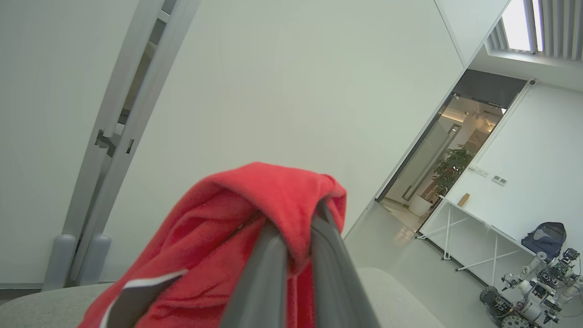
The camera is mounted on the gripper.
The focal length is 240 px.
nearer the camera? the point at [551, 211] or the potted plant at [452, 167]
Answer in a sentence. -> Checking the point at [551, 211] against the potted plant at [452, 167], the one with less depth is the point at [551, 211].
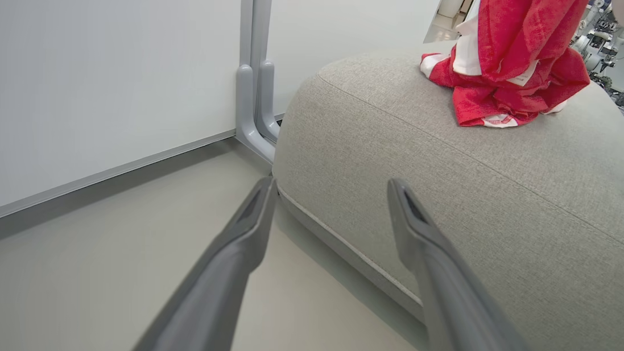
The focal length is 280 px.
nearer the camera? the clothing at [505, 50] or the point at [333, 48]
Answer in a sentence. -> Checking the clothing at [505, 50] against the point at [333, 48], the one with less depth is the clothing at [505, 50].
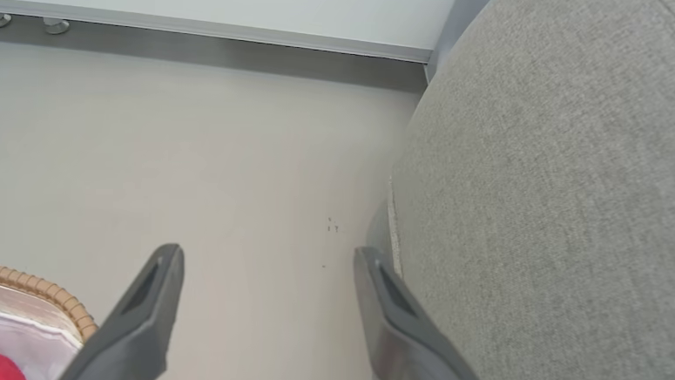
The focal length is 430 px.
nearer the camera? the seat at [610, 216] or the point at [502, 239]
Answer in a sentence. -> Checking the seat at [610, 216] against the point at [502, 239], the one with less depth is the seat at [610, 216].
